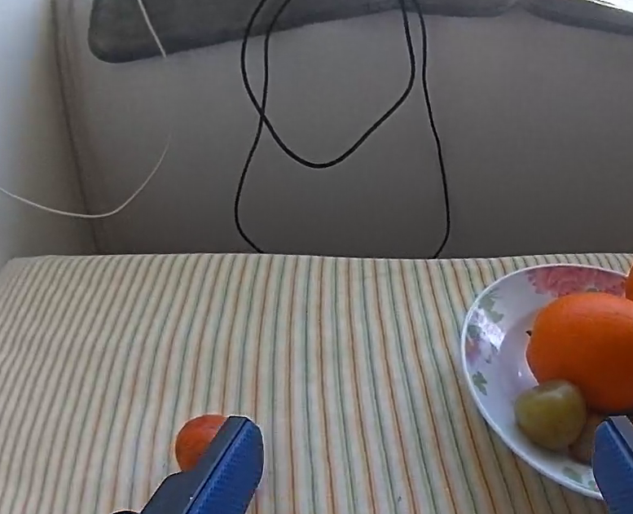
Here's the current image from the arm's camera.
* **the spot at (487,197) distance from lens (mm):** 529
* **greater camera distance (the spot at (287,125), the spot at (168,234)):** spot at (168,234)
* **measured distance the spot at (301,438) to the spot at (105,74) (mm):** 410
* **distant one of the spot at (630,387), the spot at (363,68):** spot at (363,68)
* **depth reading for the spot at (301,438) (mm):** 239
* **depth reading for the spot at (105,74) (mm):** 457
